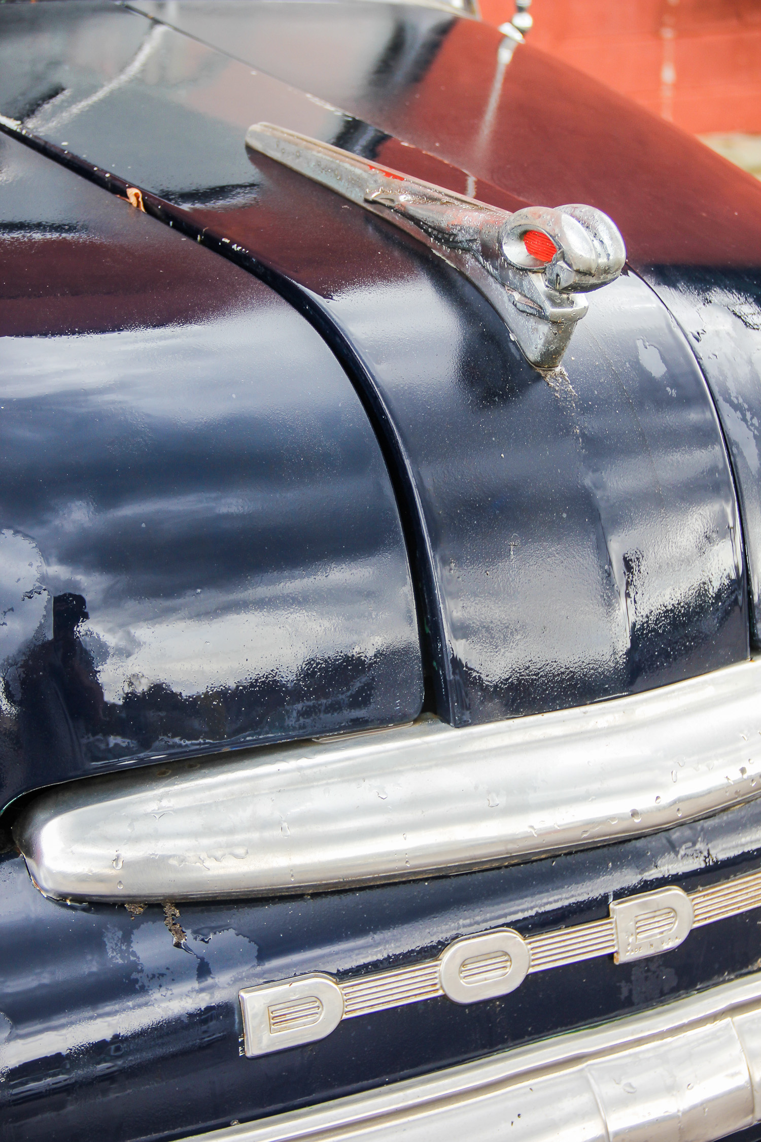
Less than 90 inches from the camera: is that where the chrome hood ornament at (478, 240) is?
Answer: Yep.
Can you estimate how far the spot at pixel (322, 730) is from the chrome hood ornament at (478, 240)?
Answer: Around 12.3 inches, point to point.
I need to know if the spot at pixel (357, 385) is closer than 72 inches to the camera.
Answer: Yep.
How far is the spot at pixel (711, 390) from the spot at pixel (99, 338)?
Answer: About 15.2 inches apart.
